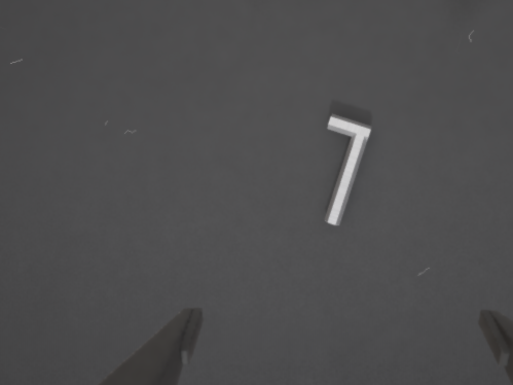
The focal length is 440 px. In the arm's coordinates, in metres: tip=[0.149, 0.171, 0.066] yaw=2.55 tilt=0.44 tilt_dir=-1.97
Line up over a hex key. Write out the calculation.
Hex key: at (347, 166)
Going straight down, the gripper lands at: (343, 259)
Gap right in the image ≈ 0.002 m
Gap up in the image ≈ 0.044 m
Image right, in the arm's axes = (cos(yaw), sin(yaw)) = (cos(2.55), sin(2.55)) = (-0.830, 0.558)
Image up, in the arm's axes = (-sin(yaw), cos(yaw)) = (-0.558, -0.830)
Move = gap right × image right + gap up × image up = 0.002 × (-0.830, 0.558) + 0.044 × (-0.558, -0.830) = (-0.026, -0.035) m
Goal = tip + move = (0.149, 0.171) + (-0.026, -0.035) = (0.123, 0.136) m
Distance to move = √((-0.026)² + (-0.035)²) = 0.044 m
Lined up before moving (within 0.02 m)? 0.044 ≥ 0.02, so no
